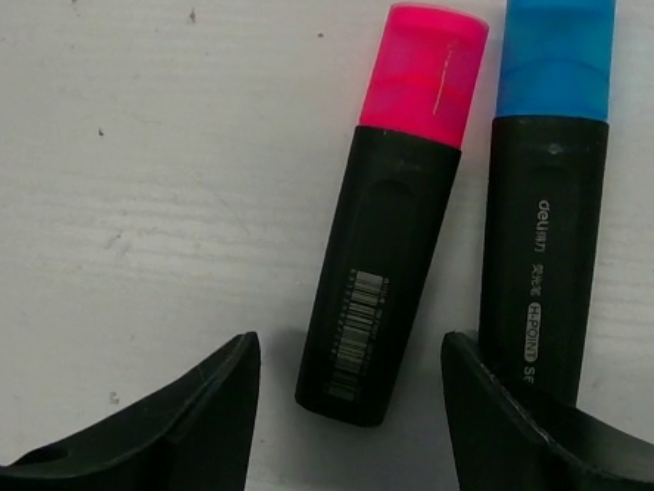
Q: Please compute the straight-line distance between the blue cap at (560, 24) and the pink cap at (423, 80). Answer in cm.
A: 3.5
Q: Does the pink cap at (423, 80) surpass 1 cm in width? Yes or no?
A: Yes
